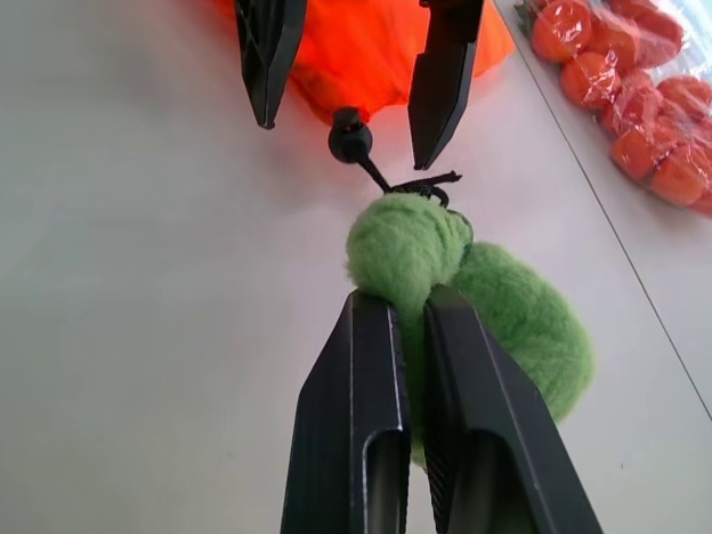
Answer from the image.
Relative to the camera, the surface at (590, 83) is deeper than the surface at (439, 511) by 25.6 cm.
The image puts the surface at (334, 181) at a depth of 19.2 cm.
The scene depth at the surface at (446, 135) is 18.8 cm.
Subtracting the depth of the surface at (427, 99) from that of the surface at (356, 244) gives -10.9 cm.
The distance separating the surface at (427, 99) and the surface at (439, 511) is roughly 16.6 cm.
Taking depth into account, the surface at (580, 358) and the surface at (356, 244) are 5.8 cm apart.
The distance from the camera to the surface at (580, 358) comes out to 10.0 cm.
